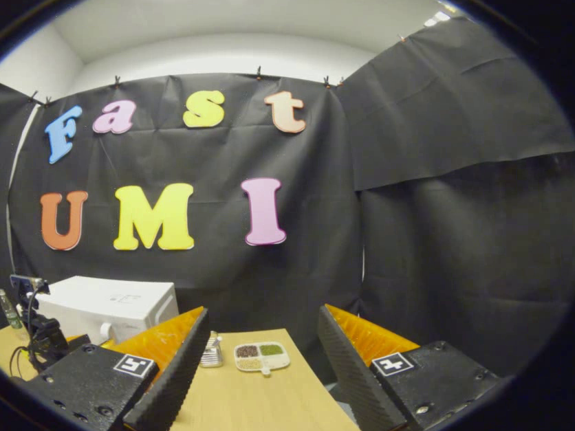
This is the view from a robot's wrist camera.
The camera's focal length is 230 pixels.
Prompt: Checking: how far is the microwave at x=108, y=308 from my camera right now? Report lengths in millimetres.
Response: 334 millimetres

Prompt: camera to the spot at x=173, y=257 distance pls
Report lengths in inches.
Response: 30.8 inches

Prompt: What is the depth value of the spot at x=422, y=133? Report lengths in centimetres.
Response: 64.7 centimetres

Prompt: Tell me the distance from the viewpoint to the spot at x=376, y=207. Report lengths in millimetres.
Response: 932 millimetres

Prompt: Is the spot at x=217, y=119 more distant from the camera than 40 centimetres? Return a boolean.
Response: True

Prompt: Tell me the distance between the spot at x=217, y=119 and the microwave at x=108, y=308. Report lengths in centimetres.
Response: 94.8 centimetres

